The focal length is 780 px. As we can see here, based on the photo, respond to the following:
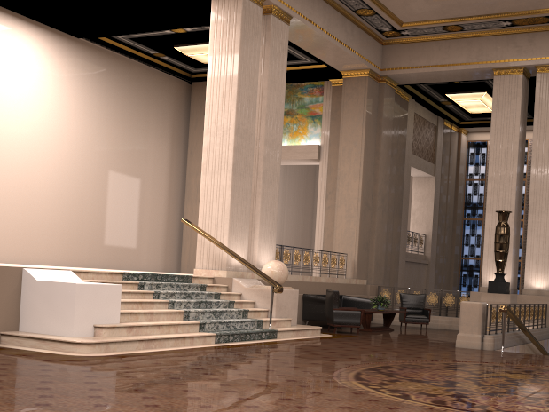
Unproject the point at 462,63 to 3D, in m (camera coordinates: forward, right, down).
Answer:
(19.15, 4.59, -3.46)

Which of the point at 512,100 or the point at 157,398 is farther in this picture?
the point at 512,100

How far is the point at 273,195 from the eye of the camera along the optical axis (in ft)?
52.2

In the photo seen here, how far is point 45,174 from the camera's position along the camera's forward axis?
18288 mm

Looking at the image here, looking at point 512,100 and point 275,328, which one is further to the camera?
point 512,100

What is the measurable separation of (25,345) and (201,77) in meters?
13.8

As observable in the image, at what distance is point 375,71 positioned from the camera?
65.5 feet

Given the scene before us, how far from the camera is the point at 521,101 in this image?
18535 mm

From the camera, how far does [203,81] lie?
73.5 ft

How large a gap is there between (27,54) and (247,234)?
6798 millimetres

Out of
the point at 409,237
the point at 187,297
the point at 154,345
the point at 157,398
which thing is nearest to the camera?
the point at 157,398

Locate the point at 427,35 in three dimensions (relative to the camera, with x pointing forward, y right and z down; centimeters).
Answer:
(1965, 380, -421)

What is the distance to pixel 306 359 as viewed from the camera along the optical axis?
997 cm

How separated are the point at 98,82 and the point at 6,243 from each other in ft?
15.6

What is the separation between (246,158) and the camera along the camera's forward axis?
1504 cm

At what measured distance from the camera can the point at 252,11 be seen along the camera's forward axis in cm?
1521

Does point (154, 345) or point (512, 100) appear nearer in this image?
point (154, 345)

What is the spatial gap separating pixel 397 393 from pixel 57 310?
466 cm

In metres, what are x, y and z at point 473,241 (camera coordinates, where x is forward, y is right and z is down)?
(26.10, 6.73, 1.18)

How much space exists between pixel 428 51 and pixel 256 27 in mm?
6004

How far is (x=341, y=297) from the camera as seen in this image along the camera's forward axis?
710 inches

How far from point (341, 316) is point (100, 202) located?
7.66 meters

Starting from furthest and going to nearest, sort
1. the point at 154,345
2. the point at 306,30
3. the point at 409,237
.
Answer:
the point at 409,237, the point at 306,30, the point at 154,345
